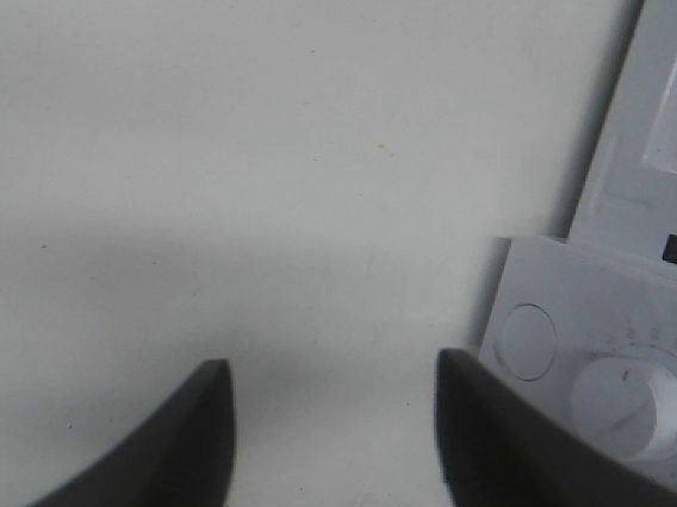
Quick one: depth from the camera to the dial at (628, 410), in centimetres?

Close to 21.4 cm.

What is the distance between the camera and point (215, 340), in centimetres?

The camera is 26.8 cm from point (215, 340).

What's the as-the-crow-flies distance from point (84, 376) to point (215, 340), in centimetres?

Around 5.5 cm.

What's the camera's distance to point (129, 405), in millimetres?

Close to 260 mm.

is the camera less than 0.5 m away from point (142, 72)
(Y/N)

Y

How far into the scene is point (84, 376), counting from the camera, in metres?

0.248 m, roughly.

